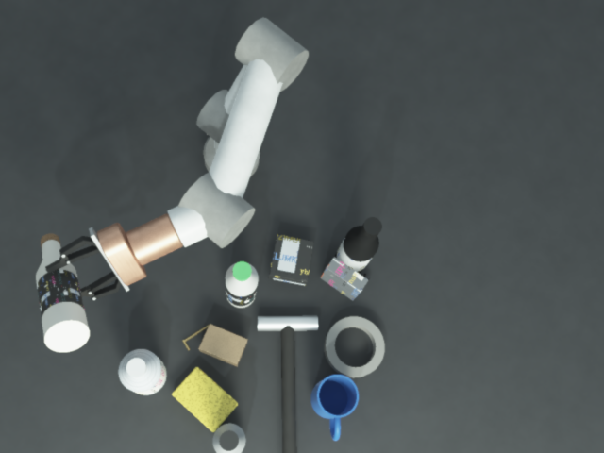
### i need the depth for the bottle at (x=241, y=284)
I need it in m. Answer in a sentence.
The estimated depth of the bottle at (x=241, y=284) from the camera is 1.1 metres.

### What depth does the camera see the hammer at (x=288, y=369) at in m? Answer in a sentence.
The z-distance from the camera to the hammer at (x=288, y=369) is 1.2 metres.

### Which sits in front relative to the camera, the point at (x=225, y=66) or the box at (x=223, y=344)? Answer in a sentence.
Between the point at (x=225, y=66) and the box at (x=223, y=344), the lens is nearest to the box at (x=223, y=344).

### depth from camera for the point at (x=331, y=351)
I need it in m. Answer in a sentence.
Looking through the camera, the point at (x=331, y=351) is about 1.2 metres away.

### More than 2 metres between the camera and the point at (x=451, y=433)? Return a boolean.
False

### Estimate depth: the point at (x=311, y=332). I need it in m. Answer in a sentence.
Along the camera's viewing axis, the point at (x=311, y=332) is 1.2 metres out.

